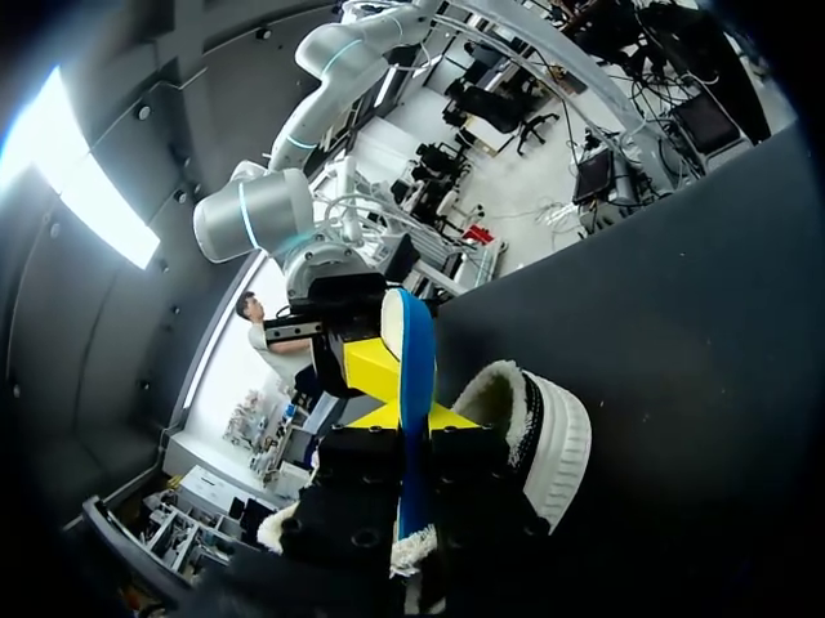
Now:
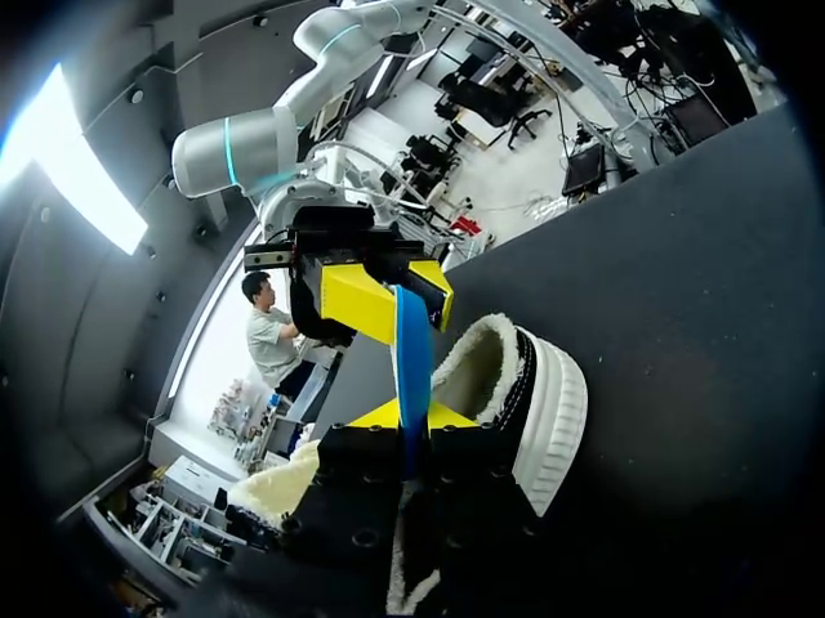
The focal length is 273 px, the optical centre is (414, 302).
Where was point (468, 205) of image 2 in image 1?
[480, 213]
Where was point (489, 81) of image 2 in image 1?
[495, 87]
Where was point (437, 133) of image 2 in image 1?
[446, 140]
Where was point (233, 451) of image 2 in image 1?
[249, 461]
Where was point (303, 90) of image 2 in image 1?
[310, 112]
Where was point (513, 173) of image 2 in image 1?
[523, 179]
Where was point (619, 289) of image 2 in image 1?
[620, 335]
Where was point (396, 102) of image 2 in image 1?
[404, 110]
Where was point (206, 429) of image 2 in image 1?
[222, 439]
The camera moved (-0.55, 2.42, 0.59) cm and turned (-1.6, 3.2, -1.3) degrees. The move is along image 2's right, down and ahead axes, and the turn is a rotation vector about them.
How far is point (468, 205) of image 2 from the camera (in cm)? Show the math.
Match in image 1: (480, 213)
Lens distortion: small
Corrected for the turn = (480, 213) rotated by (1.6, -3.2, 1.3) degrees = (467, 207)
Shift in y = 207 - 205 = 2 px, too small to triangulate
Estimated depth ~ 283.1 cm
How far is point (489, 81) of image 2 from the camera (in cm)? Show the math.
Match in image 1: (495, 87)
Lens distortion: too large to triangulate
Estimated depth ~ 251.7 cm
